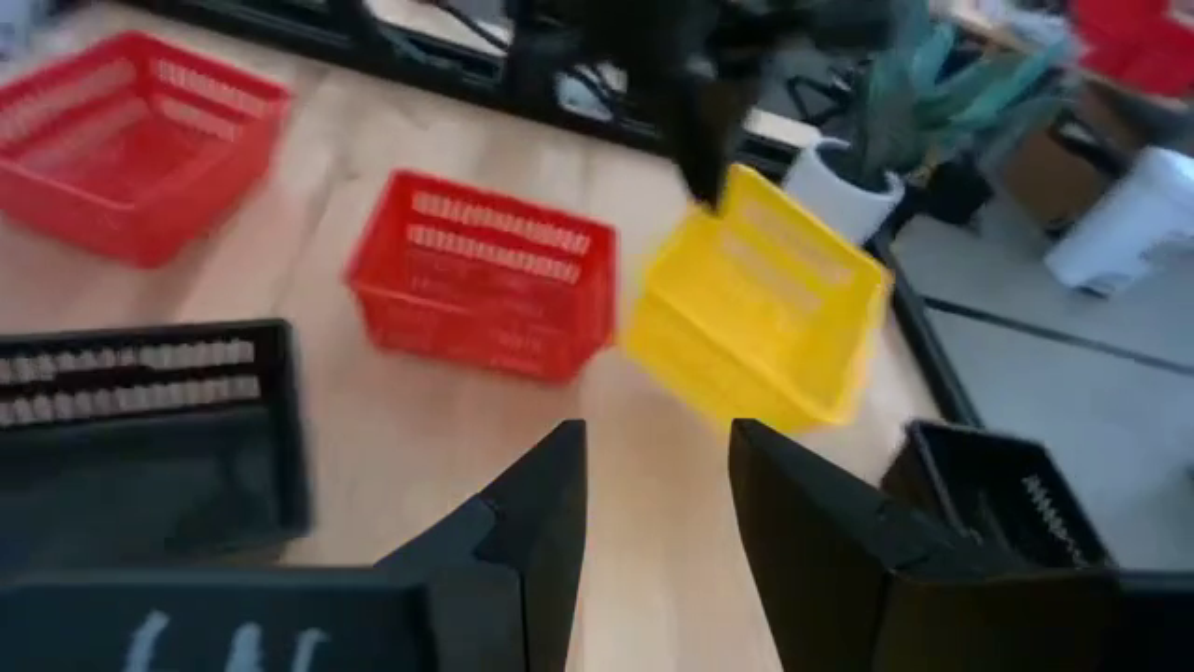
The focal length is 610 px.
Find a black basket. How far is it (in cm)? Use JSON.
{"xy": [976, 476], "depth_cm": 40.8}
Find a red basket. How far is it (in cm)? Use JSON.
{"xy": [138, 127], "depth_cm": 40.4}
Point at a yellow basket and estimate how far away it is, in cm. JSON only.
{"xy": [756, 318], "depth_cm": 38.9}
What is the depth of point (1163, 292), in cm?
294.0
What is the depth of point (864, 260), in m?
0.37
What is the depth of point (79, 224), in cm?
31.8
